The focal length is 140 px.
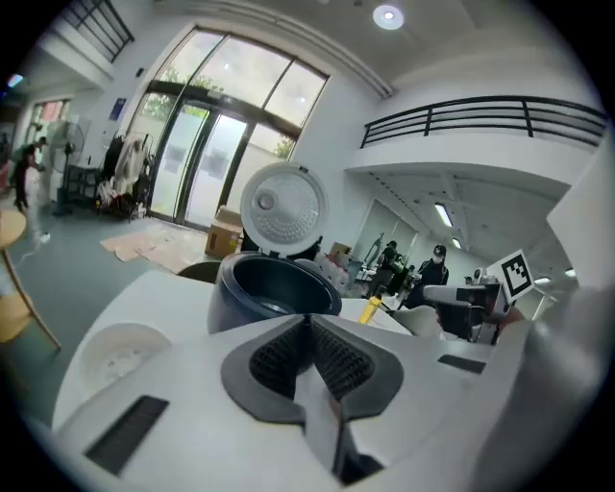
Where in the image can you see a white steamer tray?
(119, 351)

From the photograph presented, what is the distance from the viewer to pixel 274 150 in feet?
10.373

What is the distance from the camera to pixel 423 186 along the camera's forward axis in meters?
2.875

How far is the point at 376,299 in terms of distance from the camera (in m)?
0.597

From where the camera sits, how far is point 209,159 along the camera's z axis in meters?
2.656

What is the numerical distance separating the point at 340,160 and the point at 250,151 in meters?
2.312

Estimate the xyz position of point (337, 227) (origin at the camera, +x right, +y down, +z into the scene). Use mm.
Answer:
(854, -495, 4205)

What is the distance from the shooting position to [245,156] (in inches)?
116.41

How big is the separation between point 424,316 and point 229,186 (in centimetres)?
403.0

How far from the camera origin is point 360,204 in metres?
4.271

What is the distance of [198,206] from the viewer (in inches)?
113.76

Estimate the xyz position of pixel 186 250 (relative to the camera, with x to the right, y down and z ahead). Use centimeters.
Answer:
(-203.8, 10.4, 204.6)

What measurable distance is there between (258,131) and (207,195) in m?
1.930

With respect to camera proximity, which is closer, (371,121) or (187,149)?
(187,149)

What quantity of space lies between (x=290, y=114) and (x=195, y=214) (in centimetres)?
337.6

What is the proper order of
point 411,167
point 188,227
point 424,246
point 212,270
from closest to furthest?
point 212,270, point 411,167, point 188,227, point 424,246

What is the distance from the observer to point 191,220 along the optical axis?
2918 millimetres

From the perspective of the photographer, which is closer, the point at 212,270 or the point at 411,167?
the point at 212,270
